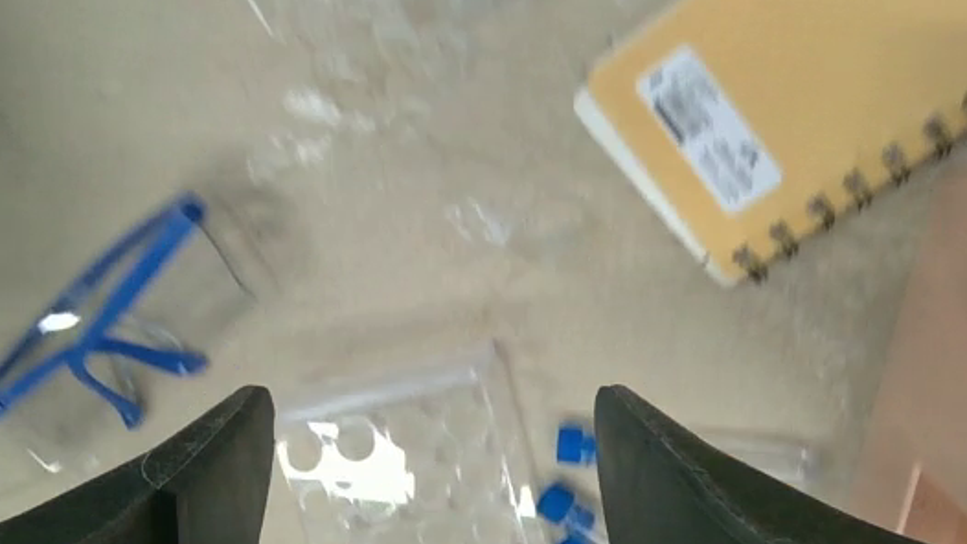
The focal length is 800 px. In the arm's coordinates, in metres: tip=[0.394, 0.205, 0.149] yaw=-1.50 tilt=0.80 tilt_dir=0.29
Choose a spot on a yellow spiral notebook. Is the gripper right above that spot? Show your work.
Yellow spiral notebook: pixel (846, 54)
Spot straight below the gripper: (521, 319)
Gap right in the picture ≈ 0.096 m
Gap up in the picture ≈ 0.082 m
Picture right, in the arm's axes = (cos(yaw), sin(yaw)) = (cos(-1.50), sin(-1.50)) = (0.071, -0.997)
Picture up, in the arm's axes = (-sin(yaw), cos(yaw)) = (0.997, 0.071)
Move = gap right × picture right + gap up × picture up = 0.096 × (0.071, -0.997) + 0.082 × (0.997, 0.071) = (0.089, -0.090) m
Target = tip + move = (0.394, 0.205) + (0.089, -0.090) = (0.483, 0.115) m
Length of the move = √(0.089² + (-0.090)²) = 0.127 m
Lined up (within 0.02 m)? 0.127 ≥ 0.02, so no
